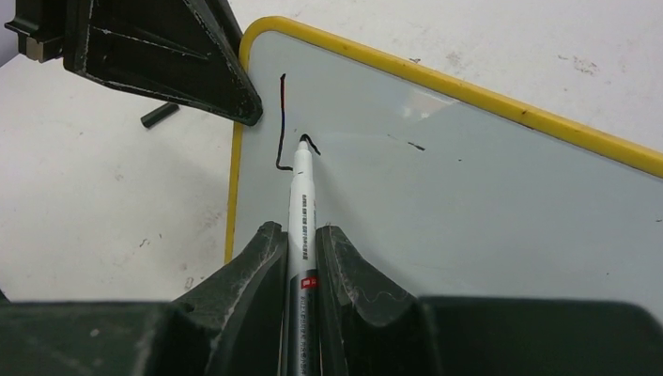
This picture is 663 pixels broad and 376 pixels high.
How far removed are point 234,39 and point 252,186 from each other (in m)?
0.076

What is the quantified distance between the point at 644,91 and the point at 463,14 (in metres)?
0.190

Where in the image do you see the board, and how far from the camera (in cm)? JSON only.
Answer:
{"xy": [516, 194], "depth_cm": 15.2}

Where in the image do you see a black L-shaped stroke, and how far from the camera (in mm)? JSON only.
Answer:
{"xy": [283, 127], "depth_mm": 193}

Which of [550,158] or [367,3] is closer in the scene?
[550,158]

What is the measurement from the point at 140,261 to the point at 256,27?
0.818 feet

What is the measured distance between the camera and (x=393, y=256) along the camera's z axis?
19.4 centimetres

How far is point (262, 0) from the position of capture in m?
0.510

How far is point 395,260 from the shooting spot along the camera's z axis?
19.4cm

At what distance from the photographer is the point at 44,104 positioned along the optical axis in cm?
45.3

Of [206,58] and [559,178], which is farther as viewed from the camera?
[206,58]

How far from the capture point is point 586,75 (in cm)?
39.8

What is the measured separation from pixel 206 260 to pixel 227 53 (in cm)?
20.8

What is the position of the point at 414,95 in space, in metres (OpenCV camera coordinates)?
(0.031, -0.035, 0.156)

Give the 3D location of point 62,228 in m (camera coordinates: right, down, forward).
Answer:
(-0.252, 0.038, 0.366)

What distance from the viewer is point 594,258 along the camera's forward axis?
0.147m

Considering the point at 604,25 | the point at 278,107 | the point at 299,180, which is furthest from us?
the point at 604,25

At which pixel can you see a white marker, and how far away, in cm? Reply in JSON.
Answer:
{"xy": [301, 204], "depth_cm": 14.9}

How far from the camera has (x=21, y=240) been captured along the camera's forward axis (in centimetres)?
36.4

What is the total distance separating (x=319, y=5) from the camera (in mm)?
492
